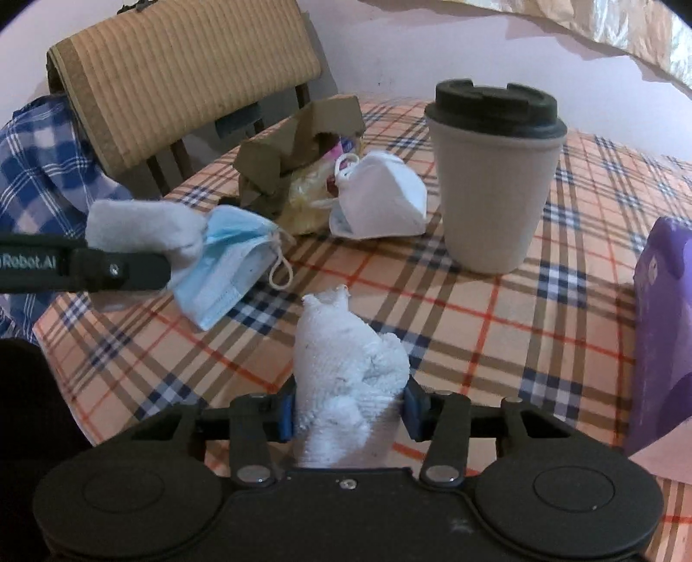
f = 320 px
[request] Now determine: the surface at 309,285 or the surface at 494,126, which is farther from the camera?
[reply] the surface at 309,285
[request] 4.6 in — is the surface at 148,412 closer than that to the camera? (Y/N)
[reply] N
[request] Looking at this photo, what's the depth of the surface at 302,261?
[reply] 10 in
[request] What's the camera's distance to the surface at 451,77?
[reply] 31 in
